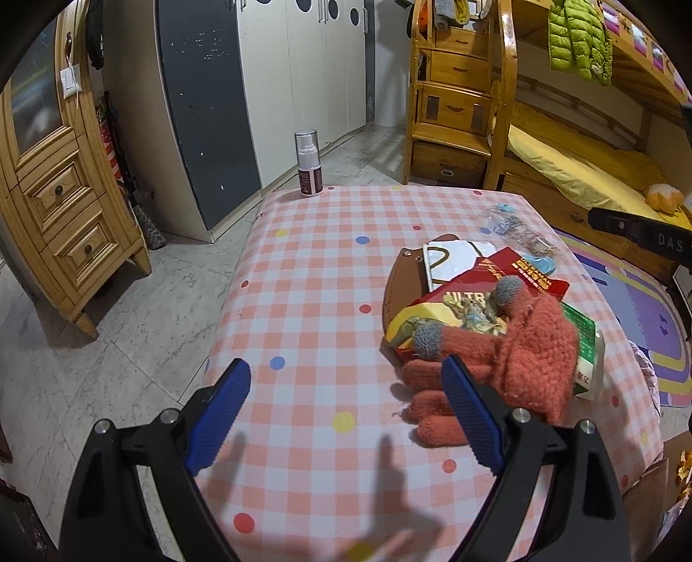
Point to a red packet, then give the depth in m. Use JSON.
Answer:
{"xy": [532, 281], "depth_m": 0.198}

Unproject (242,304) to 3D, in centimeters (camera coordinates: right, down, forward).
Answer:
(-9.5, 1.1, 23.4)

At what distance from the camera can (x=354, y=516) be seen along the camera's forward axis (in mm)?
115

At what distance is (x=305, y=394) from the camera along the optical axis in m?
0.173

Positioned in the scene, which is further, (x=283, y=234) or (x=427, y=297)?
(x=283, y=234)

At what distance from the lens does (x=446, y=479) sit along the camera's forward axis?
12.7cm

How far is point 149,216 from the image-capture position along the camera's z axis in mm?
993

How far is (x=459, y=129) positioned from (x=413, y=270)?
1490 mm

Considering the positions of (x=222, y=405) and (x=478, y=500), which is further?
(x=478, y=500)

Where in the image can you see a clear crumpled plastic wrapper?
[519,229]

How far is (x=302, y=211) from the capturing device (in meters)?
0.337

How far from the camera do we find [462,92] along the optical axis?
106.9cm

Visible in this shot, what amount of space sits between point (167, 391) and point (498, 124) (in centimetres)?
160.9

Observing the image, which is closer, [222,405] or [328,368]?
[222,405]

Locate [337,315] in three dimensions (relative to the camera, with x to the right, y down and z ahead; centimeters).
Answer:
(-0.6, 1.9, 22.0)

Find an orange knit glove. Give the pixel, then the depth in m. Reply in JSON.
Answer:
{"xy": [510, 363], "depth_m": 0.126}

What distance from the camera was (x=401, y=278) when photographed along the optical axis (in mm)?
237

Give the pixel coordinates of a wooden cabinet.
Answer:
[56, 207]

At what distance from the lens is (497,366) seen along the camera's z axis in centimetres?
13.2

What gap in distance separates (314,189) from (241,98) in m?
0.883

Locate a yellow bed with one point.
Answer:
[575, 168]

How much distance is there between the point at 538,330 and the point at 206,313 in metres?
0.857

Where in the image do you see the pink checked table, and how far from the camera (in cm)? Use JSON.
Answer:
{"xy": [329, 276], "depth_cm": 25.1}
